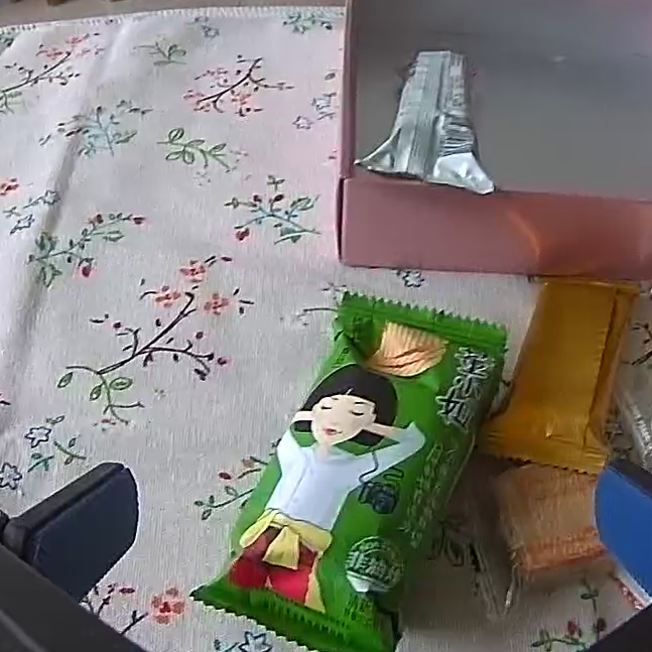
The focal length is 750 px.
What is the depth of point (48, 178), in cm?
32.5
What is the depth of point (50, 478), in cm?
22.9
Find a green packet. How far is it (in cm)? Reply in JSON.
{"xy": [335, 522], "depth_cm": 18.2}
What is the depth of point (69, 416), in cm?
24.6
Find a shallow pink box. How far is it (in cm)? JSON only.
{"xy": [610, 99], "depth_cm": 39.6}
